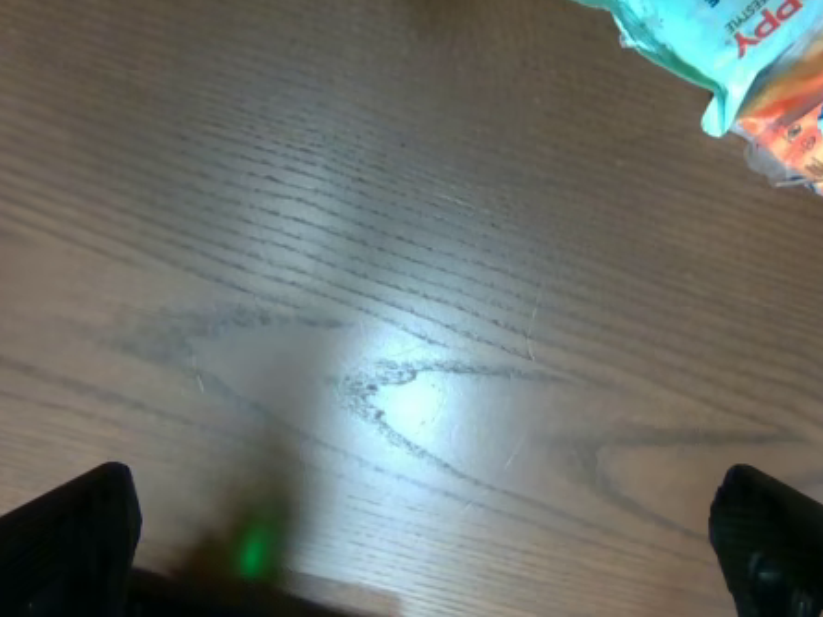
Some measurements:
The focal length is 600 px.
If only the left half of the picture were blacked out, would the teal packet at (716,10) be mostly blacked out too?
no

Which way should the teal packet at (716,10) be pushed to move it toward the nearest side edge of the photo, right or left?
right

